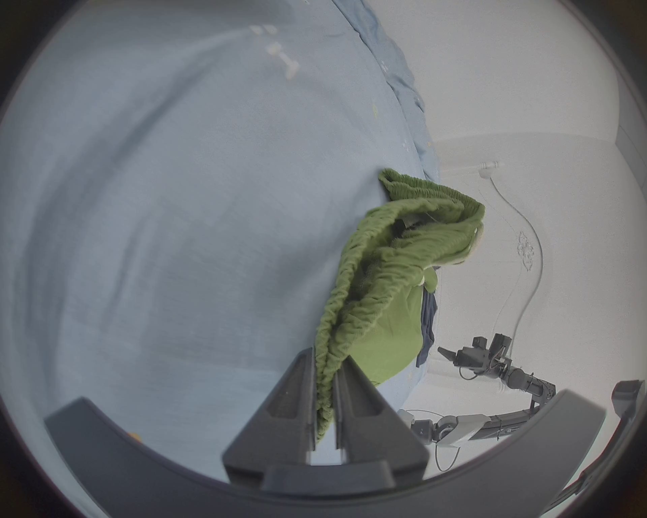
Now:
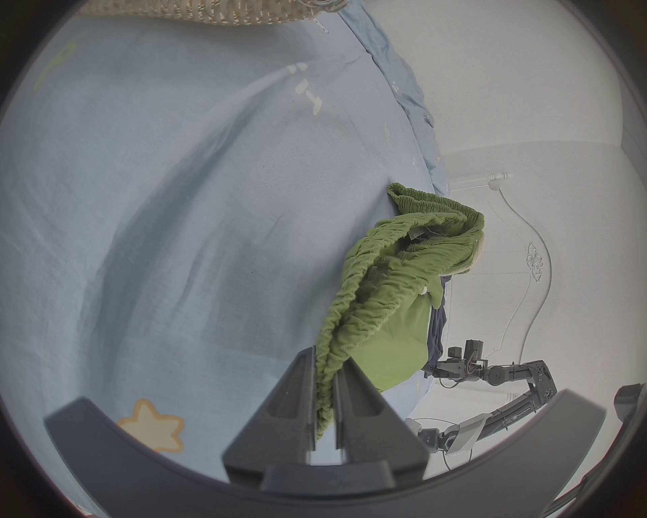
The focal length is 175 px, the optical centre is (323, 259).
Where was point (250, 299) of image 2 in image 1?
[201, 296]
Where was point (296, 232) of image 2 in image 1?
[262, 210]
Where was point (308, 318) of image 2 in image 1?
[282, 315]
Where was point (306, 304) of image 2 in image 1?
[278, 298]
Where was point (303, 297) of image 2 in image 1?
[274, 290]
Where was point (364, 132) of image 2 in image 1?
[349, 106]
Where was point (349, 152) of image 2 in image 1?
[331, 124]
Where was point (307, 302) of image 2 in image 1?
[279, 296]
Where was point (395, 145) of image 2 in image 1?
[384, 125]
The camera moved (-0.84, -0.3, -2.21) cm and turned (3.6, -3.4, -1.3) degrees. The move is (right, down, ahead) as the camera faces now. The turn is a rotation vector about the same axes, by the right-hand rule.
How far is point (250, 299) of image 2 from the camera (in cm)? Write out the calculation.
Match in image 1: (201, 296)
Lens distortion: too large to triangulate
Depth by eye ≈ 8.5 cm
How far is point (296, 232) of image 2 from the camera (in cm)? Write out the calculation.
Match in image 1: (262, 210)
Lens distortion: small
Corrected for the turn = (262, 210) rotated by (-3.6, 3.4, 1.3) degrees = (275, 221)
Disparity in x = 275 - 296 = -21 px
Pixels from centre = 275 - 323 = -48 px
Depth = (focal length · move right - pixels from centre · move ahead) / disparity = (175 · (-0.84) - (-48) · (-2.21)) / (-21) = (-147 - 106.08) / (-21) = -253.08 / (-21) = 12.1 cm
